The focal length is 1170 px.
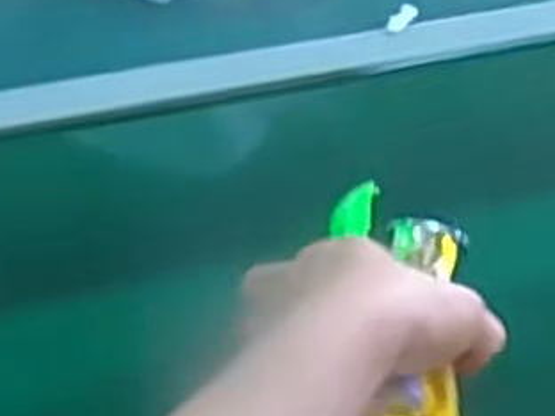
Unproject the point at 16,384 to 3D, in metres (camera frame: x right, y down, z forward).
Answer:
(-0.252, 0.171, 1.118)

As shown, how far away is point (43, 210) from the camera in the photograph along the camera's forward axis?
1078 millimetres

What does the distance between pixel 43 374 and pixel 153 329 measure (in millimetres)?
115

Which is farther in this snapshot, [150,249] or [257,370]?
[150,249]

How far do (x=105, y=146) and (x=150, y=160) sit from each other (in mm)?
43

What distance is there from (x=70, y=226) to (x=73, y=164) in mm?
60

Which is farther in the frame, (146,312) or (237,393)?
(146,312)

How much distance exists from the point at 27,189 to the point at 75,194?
0.045 m

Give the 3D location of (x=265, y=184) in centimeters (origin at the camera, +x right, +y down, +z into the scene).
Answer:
(-1.1, -2.2, 106.1)

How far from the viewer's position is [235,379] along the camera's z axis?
0.341m

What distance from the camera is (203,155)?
1079 mm

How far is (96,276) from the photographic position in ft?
3.628

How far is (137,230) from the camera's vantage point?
1.101m

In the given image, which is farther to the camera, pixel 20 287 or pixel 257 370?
pixel 20 287

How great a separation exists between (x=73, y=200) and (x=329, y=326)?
745 mm

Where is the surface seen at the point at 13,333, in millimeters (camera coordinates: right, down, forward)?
(-251, 120, 1100)

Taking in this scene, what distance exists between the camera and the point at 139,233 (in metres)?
1.101

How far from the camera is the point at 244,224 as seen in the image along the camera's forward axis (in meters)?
1.086

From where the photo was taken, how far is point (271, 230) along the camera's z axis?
108.0 centimetres

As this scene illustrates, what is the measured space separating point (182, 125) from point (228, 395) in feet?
2.445

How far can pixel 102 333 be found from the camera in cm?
112.2
